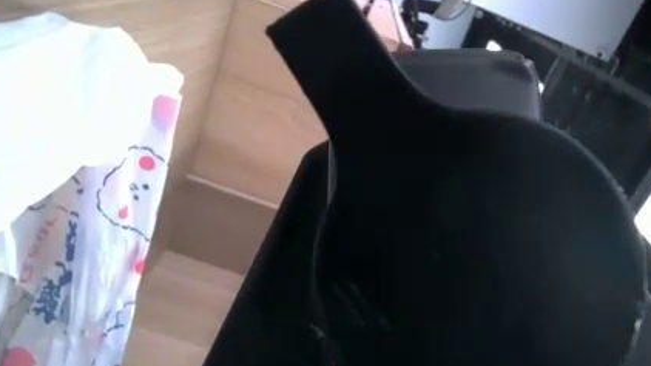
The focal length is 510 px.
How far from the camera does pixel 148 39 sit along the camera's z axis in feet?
1.516

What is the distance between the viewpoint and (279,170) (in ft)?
2.614

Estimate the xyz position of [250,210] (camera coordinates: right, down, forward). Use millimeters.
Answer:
(-114, 43, 799)

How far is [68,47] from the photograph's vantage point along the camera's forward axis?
0.825 feet

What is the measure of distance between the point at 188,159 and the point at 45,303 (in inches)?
15.09

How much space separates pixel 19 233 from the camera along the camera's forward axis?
378mm

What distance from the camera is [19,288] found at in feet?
1.321

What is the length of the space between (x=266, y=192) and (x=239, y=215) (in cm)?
5.4

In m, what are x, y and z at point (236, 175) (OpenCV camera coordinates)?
(-0.136, -0.012, 0.805)

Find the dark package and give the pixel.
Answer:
(468, 263)

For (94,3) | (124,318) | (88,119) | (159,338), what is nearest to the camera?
(88,119)

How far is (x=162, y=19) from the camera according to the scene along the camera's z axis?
0.476 meters

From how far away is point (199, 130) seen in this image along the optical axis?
2.547 feet

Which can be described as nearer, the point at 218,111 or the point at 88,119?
the point at 88,119

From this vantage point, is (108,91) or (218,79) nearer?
(108,91)

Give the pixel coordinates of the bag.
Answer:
[20, 201]

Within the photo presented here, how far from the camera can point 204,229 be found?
81.5 centimetres

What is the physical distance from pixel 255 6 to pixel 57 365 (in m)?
0.506

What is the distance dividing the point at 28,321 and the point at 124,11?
0.254 m
